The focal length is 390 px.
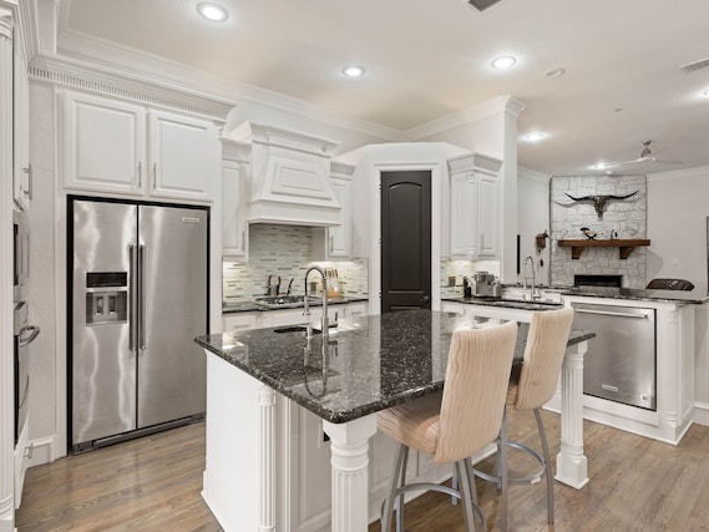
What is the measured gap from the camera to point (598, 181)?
8.19m

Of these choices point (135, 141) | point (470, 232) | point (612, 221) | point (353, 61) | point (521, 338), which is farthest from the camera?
point (612, 221)

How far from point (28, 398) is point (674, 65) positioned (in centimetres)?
579

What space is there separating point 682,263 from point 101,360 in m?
9.50

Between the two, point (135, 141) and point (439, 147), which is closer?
point (135, 141)

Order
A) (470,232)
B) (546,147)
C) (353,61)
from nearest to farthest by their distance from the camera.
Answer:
(353,61), (470,232), (546,147)

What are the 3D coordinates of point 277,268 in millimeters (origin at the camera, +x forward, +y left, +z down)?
(4386, 859, 28)

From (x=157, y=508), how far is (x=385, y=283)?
2974mm

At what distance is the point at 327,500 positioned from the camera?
172cm

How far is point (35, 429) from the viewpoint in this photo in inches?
99.4

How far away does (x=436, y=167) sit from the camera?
4.37m

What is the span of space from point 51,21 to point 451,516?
387 cm

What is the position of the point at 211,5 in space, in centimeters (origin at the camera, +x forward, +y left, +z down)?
(284, 103, -187)

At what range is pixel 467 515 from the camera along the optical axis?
1401 millimetres

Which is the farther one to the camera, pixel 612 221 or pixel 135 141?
pixel 612 221

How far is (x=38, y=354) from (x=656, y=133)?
7476mm

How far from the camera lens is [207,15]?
9.70ft

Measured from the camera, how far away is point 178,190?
118 inches

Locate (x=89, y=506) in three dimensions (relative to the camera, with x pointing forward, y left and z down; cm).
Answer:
(208, 138, 126)

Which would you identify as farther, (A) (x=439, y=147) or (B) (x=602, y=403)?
(A) (x=439, y=147)

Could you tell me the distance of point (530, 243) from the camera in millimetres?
7944

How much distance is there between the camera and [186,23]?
3055 mm

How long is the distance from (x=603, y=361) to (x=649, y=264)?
6205 mm
